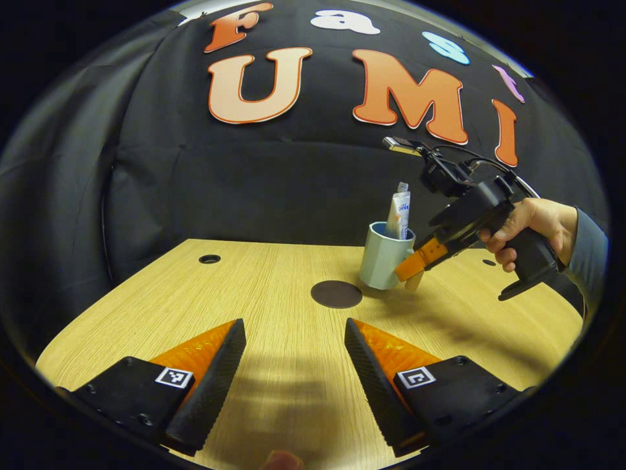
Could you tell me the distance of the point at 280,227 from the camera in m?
0.56

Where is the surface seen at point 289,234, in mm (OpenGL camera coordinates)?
(-65, 1, -571)

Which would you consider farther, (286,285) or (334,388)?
(286,285)

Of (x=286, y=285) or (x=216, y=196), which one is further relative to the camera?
(x=216, y=196)

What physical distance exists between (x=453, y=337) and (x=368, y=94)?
2.036 ft

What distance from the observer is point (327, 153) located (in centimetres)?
48.1

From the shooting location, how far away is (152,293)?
290mm

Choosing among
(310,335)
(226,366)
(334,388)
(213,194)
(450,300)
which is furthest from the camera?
(213,194)

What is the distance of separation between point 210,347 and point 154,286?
1.104 feet

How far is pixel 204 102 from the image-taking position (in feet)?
1.30

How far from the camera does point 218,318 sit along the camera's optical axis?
0.27m

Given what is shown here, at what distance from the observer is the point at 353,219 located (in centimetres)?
56.0

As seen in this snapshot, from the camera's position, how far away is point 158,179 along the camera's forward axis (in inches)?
18.33

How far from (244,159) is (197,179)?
5.87 inches

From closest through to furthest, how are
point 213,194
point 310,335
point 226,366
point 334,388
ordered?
1. point 226,366
2. point 334,388
3. point 310,335
4. point 213,194

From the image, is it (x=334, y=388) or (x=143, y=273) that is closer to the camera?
(x=334, y=388)

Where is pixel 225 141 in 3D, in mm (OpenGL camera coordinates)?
(-220, 277, -453)

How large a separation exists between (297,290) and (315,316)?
0.261 ft

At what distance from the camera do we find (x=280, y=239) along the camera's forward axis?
1.896 ft

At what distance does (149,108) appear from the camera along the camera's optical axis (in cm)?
35.3

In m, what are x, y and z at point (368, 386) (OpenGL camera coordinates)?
(0.033, -0.094, -0.084)

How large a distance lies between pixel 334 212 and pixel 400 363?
48.6cm

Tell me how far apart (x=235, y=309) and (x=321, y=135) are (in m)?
0.47
